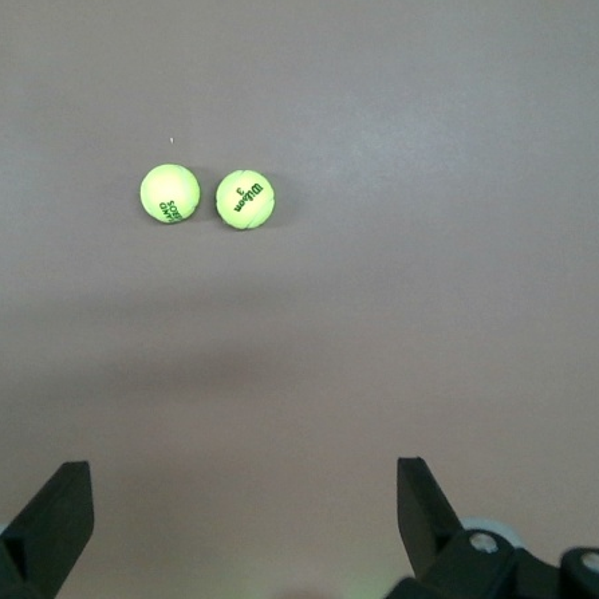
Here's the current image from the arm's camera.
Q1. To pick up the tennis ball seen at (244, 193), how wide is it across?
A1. approximately 6.7 centimeters

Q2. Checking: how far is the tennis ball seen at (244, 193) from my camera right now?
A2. approximately 58.3 centimeters

